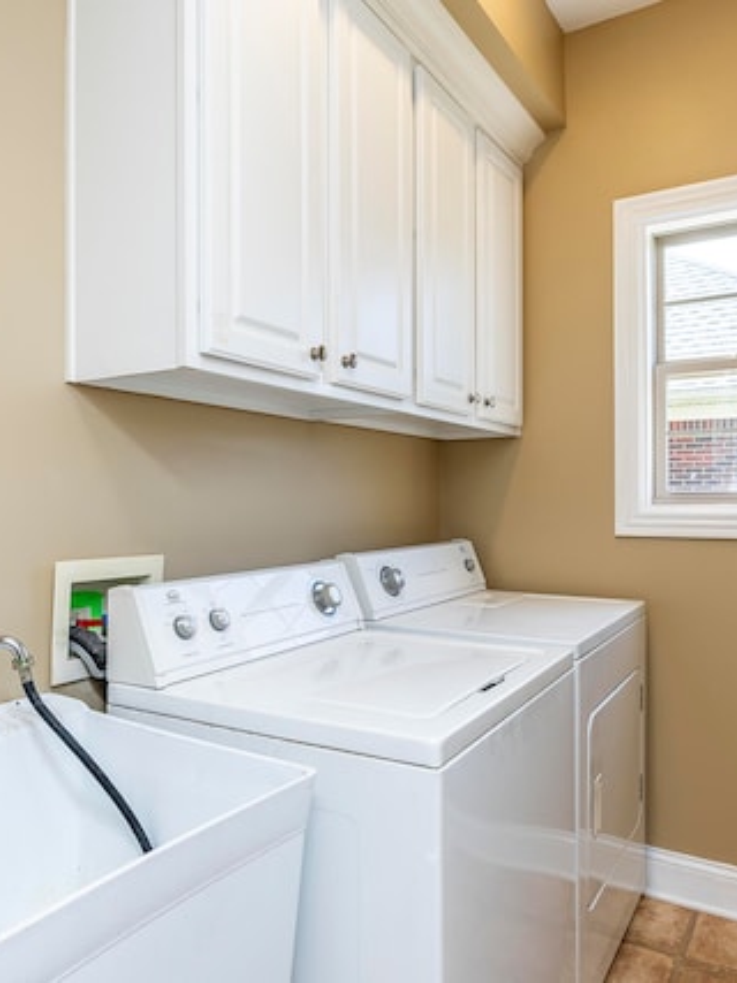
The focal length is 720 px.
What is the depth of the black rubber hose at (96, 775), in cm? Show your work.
Edges: (24, 680), (152, 850)
True size ≈ 31.6 cm
Apparent size = √((152 - 24)² + (850 - 680)²) = 213 px
Depth = focal length · true size / apparent size = 720 · 31.6 / 213 = 106.8 cm
